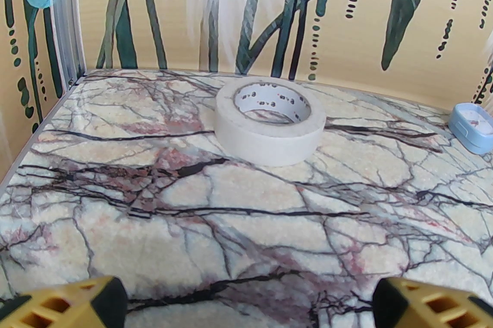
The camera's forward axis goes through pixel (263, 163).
### Please report the offset of the tape roll from the fingertips as a signed x, y, z triple in cm along the camera axes x right, y down, z forward.
2.3, -7.0, 16.5

### In the camera frame (x right, y down, z forward), what are the coordinates of the small pale-blue clock if the origin is placed at the point where the gripper's fingertips meet? Use cm.
34.1, -8.7, 23.4

